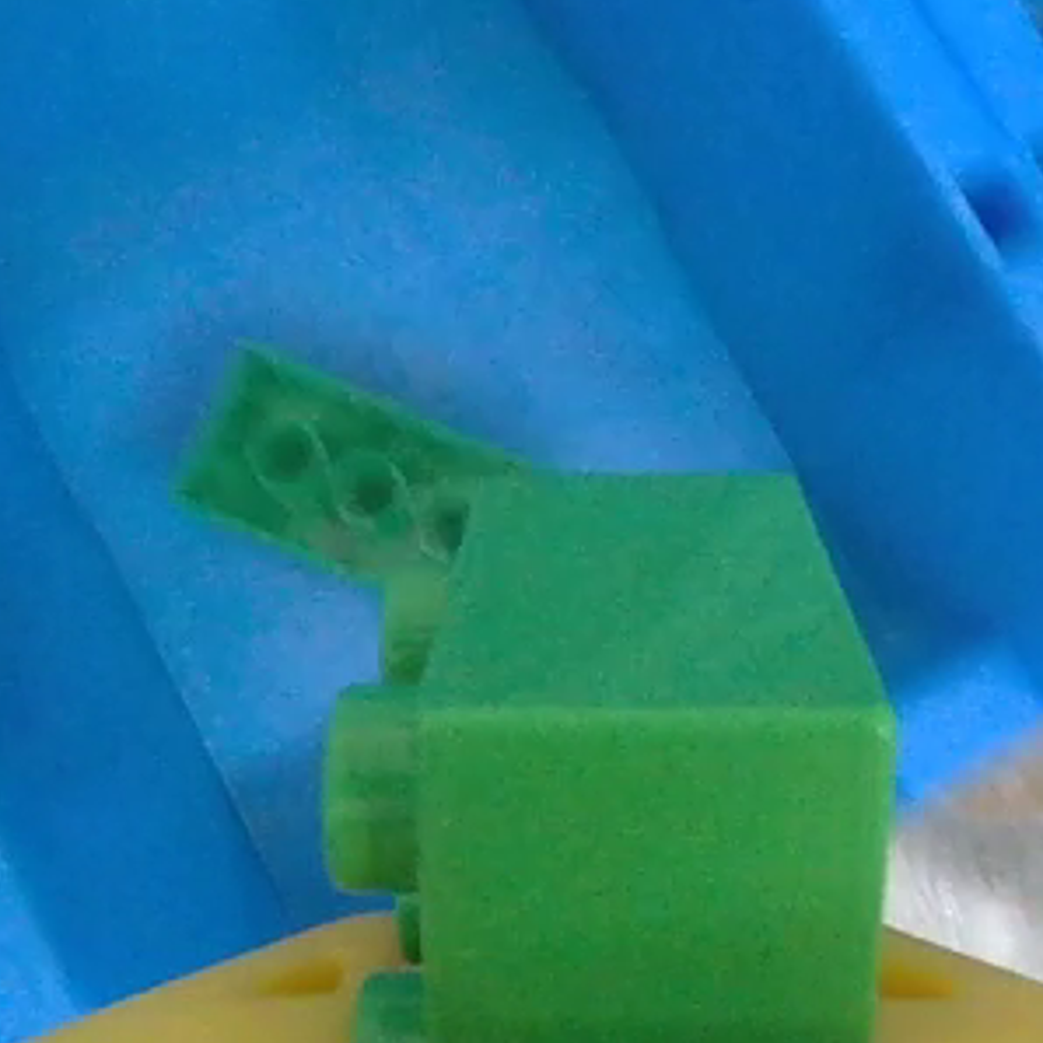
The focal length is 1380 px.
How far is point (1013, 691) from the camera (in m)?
0.21
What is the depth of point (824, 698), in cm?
5.8
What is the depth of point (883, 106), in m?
0.17
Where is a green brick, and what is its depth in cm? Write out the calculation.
Position in the image: (306, 460)
Edge pixels: (311, 559), (383, 400)
Span in the image = √((383 - 311)² + (559 - 400)²) = 175 px
Real span ≈ 3.1 cm
Depth = focal length × real span / span in the image = 1380 × 3.1 / 175 = 24.4 cm
